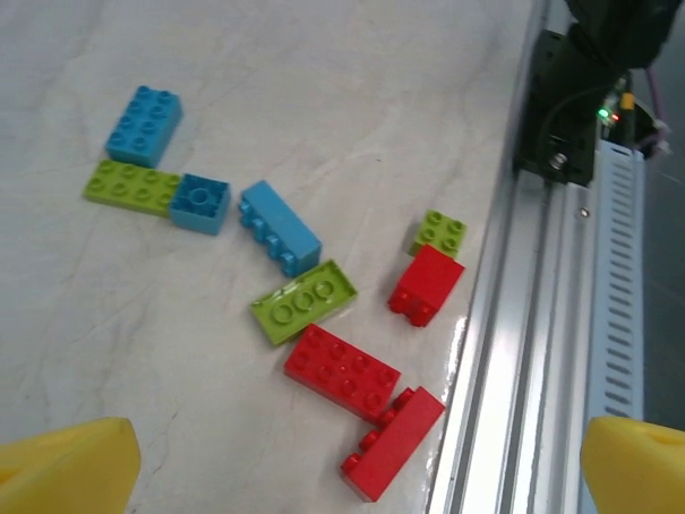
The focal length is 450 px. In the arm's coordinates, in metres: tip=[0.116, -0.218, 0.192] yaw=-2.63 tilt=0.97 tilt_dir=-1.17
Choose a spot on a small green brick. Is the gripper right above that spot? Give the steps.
Small green brick: pixel (323, 289)
Where the gripper would land: (311, 488)
Offset right in the picture ≈ 0.003 m
Offset up in the picture ≈ 0.120 m
Picture right, in the arm's axes = (cos(yaw), sin(yaw)) = (cos(-2.63), sin(-2.63)) = (-0.872, -0.490)
Picture up, in the arm's axes = (-sin(yaw), cos(yaw)) = (0.490, -0.872)
Move = offset right × picture right + offset up × picture up = 0.003 × (-0.872, -0.490) + 0.120 × (0.490, -0.872) = (0.056, -0.106) m
Goal = tip + move = (0.116, -0.218) + (0.056, -0.106) = (0.172, -0.324) m
Length of the move = √(0.056² + (-0.106)²) = 0.120 m
Lined up (within 0.02 m)? 0.120 ≥ 0.02, so no
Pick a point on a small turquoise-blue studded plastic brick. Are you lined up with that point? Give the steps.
Small turquoise-blue studded plastic brick: pixel (139, 138)
Where the gripper would land: (311, 488)
Offset right in the picture ≈ -0.131 m
Offset up in the picture ≈ 0.222 m
Picture right, in the arm's axes = (cos(yaw), sin(yaw)) = (cos(-2.63), sin(-2.63)) = (-0.872, -0.490)
Picture up, in the arm's axes = (-sin(yaw), cos(yaw)) = (0.490, -0.872)
Move = offset right × picture right + offset up × picture up = -0.131 × (-0.872, -0.490) + 0.222 × (0.490, -0.872) = (0.223, -0.129) m
Goal = tip + move = (0.116, -0.218) + (0.223, -0.129) = (0.339, -0.347) m
Length of the move = √(0.223² + (-0.129)²) = 0.258 m
Lined up (within 0.02 m)? 0.258 ≥ 0.02, so no
